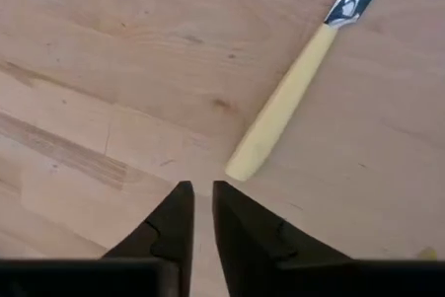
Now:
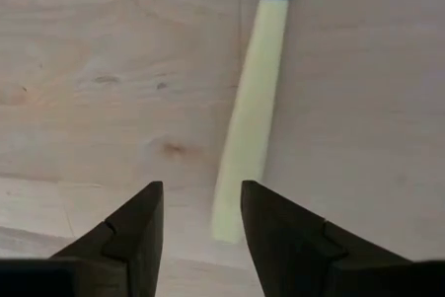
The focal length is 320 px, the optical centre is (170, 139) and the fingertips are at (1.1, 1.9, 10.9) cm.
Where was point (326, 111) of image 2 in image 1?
[335, 109]
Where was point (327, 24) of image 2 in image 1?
[355, 53]
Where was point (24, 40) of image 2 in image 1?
out of view
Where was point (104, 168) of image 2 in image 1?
[159, 103]
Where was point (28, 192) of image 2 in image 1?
[82, 106]
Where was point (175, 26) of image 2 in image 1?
[259, 20]
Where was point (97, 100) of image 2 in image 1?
[178, 51]
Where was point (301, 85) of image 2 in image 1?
[326, 87]
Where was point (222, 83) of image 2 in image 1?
[275, 68]
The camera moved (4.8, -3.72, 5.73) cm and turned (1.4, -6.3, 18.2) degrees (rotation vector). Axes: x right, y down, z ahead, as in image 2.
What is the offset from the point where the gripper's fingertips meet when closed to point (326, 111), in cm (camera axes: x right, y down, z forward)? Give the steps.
Match in image 1: (335, 109)
Lens distortion: small
Without the rotation = (335, 109) rotated by (-1.4, 6.3, -18.2) degrees = (363, 56)
Parallax in y = 56 − 111 = -55 px
Pixels from centre = 56 − 139 = -83 px
Depth = (focal length × move down − pixels from centre × move ahead) / parallax = (320 × (-3.72) − (-83) × 5.73) / (-55) = (-1190.4 − (-475.59)) / (-55) = -714.81 / (-55) = 13.0 cm
Right of the camera = (x − centre x) × depth / focal length = (326 − 170) × 13.0 / 320 = 6.3 cm
Down from the camera = (y − centre y) × depth / focal length = (111 − 139) × 13.0 / 320 = -1.1 cm
From the fingertips = (right, down, depth) − fingertips = (6.3, -1.1, 13.0) − (1.1, 1.9, 10.9) = (5.2, -3.0, 2.1) cm
Between the fingers? no
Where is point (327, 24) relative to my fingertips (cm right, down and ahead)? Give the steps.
Match in image 1: (355, 53)
Lens distortion: small
Without the rotation = (355, 53) rotated by (-1.4, 6.3, -18.2) degrees = (364, -6)
Parallax in x = 364 − 327 = 37 px
Pixels from centre = 364 − 170 = 194 px
Depth = (focal length × move right − pixels from centre × move ahead) / parallax = (320 × 4.8 − 194 × 5.73) / 37 = (1536 − 1111.62) / 37 = 424.38 / 37 = 11.5 cm
Right of the camera = (x − centre x) × depth / focal length = (327 − 170) × 11.5 / 320 = 5.6 cm
Down from the camera = (y − centre y) × depth / focal length = (24 − 139) × 11.5 / 320 = -4.1 cm
From the fingertips = (right, down, depth) − fingertips = (5.6, -4.1, 11.5) − (1.1, 1.9, 10.9) = (4.5, -6.0, 0.6) cm
Between the fingers? no
